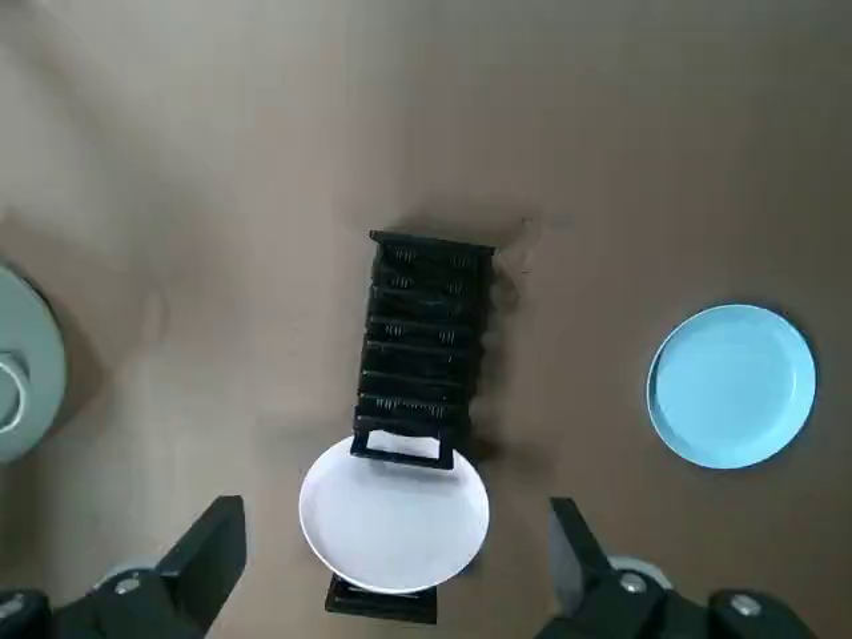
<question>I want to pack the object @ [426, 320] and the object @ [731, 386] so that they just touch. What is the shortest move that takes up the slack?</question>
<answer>19 cm</answer>
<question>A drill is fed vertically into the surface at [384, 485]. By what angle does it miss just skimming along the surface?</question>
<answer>37 degrees</answer>
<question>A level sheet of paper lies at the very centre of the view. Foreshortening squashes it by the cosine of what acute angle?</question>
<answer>7 degrees</answer>
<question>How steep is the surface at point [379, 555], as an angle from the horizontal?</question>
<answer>79 degrees</answer>
